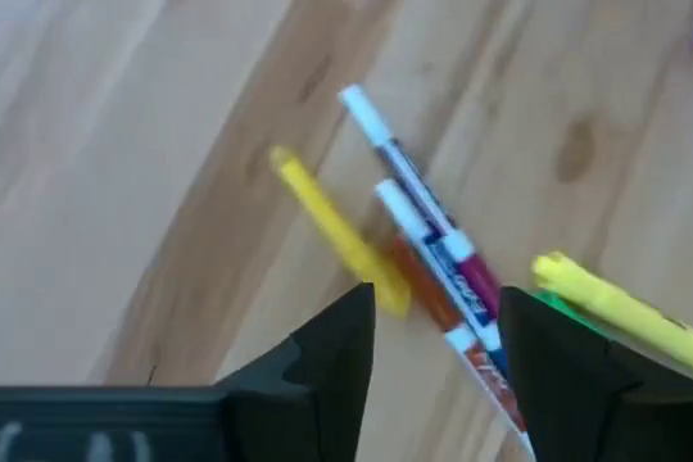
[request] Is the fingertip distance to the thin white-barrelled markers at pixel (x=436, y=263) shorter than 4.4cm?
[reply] no
